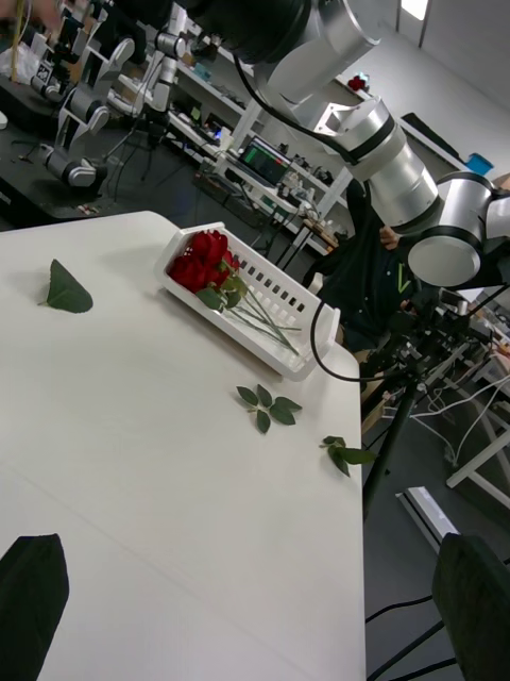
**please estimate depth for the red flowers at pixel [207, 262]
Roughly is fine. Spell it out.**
Eighty-four centimetres.

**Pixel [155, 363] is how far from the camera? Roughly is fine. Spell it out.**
Sixty-three centimetres.

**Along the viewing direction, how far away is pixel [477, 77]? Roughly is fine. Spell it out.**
Four hundred sixty-eight centimetres.

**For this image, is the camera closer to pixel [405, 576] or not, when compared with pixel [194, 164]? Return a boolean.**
True

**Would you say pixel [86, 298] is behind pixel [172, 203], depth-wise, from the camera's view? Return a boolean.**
False

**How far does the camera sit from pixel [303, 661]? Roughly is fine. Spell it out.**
Forty centimetres.

